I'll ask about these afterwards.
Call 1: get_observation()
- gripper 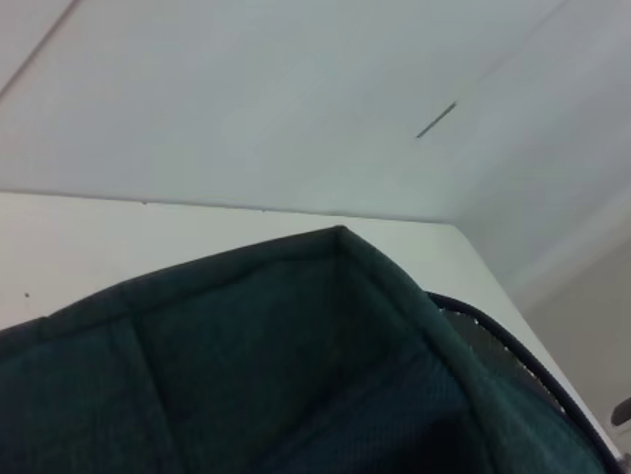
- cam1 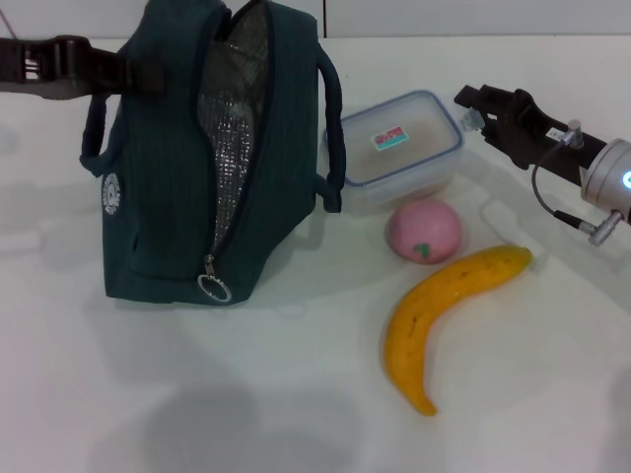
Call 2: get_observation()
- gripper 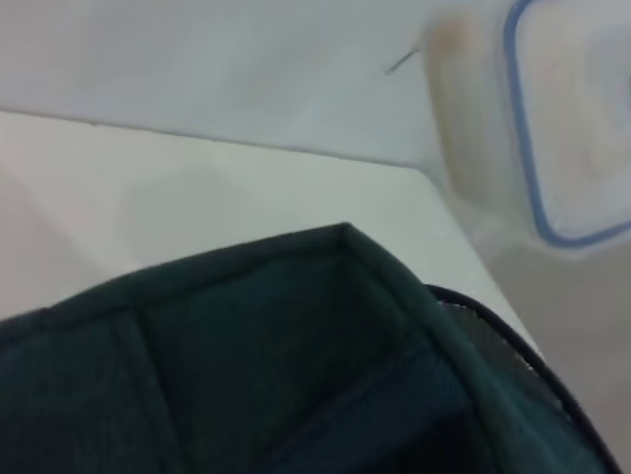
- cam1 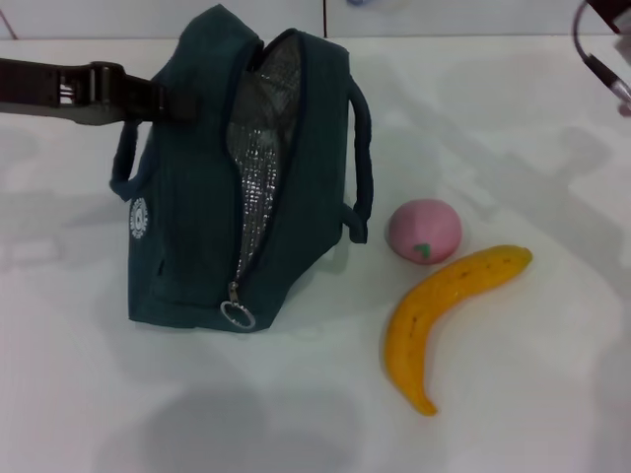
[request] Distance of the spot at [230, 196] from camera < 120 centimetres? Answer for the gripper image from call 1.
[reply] yep
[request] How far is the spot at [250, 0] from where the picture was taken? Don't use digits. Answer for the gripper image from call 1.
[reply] forty-five centimetres
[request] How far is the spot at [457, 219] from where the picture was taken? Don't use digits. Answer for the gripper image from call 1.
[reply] ninety-four centimetres
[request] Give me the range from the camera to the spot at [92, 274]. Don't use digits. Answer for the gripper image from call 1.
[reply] fifty centimetres
